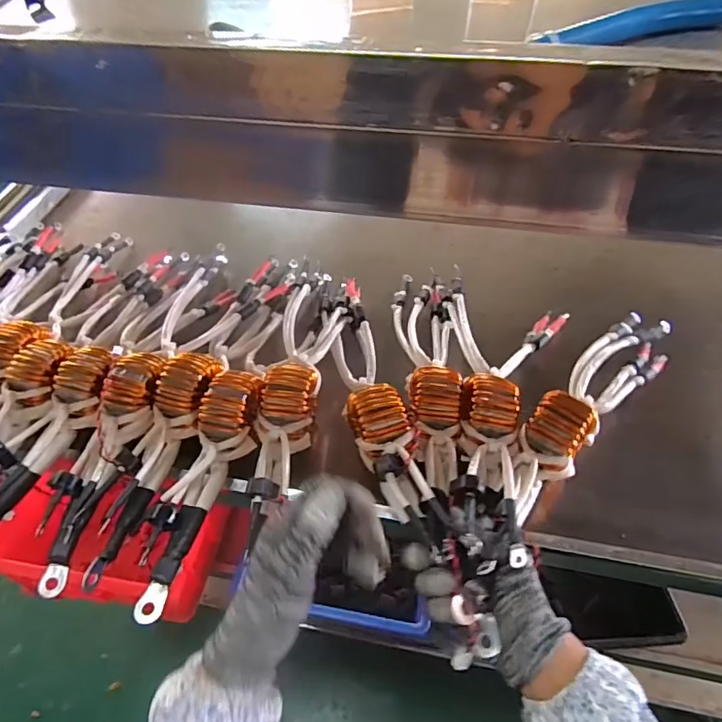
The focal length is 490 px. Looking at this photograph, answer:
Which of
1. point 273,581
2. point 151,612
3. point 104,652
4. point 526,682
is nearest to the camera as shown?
point 273,581

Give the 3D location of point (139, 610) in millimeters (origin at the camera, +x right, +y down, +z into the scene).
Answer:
(-178, 201, 392)

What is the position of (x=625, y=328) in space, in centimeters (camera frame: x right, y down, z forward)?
(32.2, -3.9, 59.2)

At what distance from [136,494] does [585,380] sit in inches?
18.17

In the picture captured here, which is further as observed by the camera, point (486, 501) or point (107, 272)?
point (107, 272)

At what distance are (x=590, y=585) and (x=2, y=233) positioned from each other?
42.83 inches

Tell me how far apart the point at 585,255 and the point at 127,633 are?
4.481ft

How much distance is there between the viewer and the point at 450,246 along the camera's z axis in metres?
0.754

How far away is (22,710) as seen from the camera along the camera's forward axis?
1.193 metres

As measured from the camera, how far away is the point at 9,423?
502 millimetres

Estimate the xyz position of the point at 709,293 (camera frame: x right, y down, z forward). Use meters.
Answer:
(0.472, -0.092, 0.660)

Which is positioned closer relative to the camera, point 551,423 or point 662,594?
point 551,423

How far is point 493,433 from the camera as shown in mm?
457

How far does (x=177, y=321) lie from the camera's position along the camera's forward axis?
0.579 meters

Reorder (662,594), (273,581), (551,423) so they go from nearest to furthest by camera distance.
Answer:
(273,581) → (551,423) → (662,594)

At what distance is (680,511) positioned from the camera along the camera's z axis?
53.9 cm

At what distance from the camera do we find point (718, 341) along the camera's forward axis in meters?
0.618

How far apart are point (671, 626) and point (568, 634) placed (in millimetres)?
500

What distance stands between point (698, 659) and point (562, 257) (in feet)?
2.086

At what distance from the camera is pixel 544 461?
44.9 cm

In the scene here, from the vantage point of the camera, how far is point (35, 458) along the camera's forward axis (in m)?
0.470

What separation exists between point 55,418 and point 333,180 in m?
0.399

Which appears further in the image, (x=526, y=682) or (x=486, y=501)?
(x=486, y=501)
